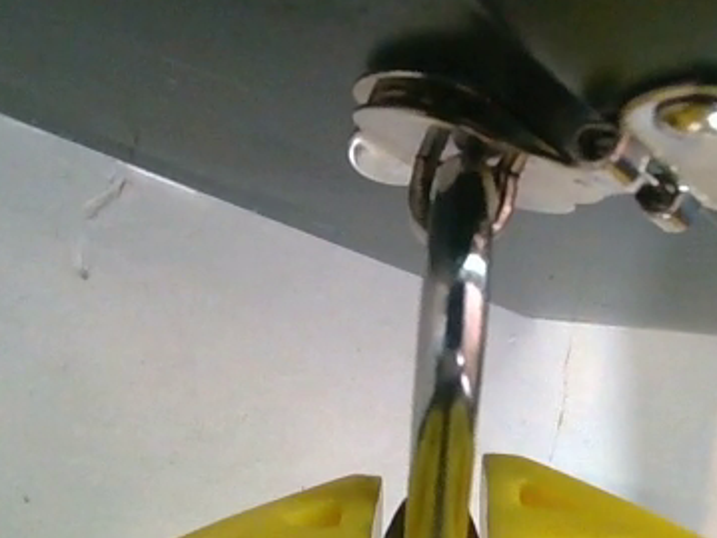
depth check: the spot at pixel (368, 197) vs the spot at pixel (630, 517), which is farther
Answer in a sentence.

Between the spot at pixel (630, 517) and the spot at pixel (368, 197), the one that lies farther from the camera is the spot at pixel (368, 197).

depth check: the spot at pixel (364, 517) vs the spot at pixel (292, 421), which is farther
Answer in a sentence.

Between the spot at pixel (292, 421) and the spot at pixel (364, 517), the one that lies farther from the camera is the spot at pixel (292, 421).

depth check: the spot at pixel (588, 163) vs the spot at pixel (136, 485), which is farther
Answer in a sentence.

Between the spot at pixel (136, 485) and the spot at pixel (588, 163), the one that lies farther from the camera is the spot at pixel (136, 485).

Say the depth of the spot at pixel (444, 247). Answer in a sentence.

The distance from the camera to the spot at pixel (444, 247) is 67 mm.

I'd like to know the distance between the spot at pixel (444, 247) and the spot at pixel (292, 421). Answer in a sentence.

As the crow flies, the spot at pixel (444, 247) to the spot at pixel (292, 421) is 70 mm.

